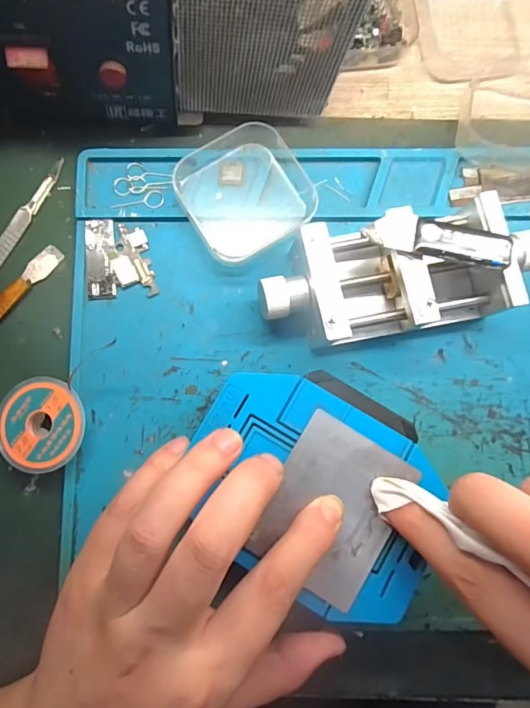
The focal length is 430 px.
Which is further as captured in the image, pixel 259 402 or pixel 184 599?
pixel 259 402

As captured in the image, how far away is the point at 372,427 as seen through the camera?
20.9cm

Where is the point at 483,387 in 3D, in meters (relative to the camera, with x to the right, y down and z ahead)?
(0.110, 0.018, 0.244)

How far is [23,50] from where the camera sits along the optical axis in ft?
0.559

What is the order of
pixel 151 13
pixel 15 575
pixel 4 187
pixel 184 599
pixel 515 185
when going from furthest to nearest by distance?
1. pixel 515 185
2. pixel 4 187
3. pixel 15 575
4. pixel 151 13
5. pixel 184 599

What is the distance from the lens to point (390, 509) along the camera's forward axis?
0.634 ft

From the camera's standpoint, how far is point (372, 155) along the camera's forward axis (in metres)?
0.248

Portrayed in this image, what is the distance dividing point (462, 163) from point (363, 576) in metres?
0.220

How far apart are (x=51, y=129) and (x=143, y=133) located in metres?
0.052

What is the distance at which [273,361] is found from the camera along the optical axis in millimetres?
229

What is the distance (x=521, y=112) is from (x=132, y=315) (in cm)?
25.4

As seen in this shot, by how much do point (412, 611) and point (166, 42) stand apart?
28.3cm

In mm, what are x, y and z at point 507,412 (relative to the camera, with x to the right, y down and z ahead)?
(121, 30, 244)

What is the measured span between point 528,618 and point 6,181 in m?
0.300

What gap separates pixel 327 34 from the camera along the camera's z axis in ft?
0.652

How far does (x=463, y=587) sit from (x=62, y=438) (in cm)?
17.7

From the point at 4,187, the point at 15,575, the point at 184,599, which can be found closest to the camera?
the point at 184,599

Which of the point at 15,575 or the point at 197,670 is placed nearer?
the point at 197,670

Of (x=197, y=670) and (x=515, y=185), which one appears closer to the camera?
(x=197, y=670)

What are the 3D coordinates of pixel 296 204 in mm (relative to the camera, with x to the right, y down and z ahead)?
(14, -81, 236)

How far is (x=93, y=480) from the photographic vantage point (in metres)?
0.207

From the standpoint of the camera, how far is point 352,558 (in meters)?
0.198

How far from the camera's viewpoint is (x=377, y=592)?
0.199 m
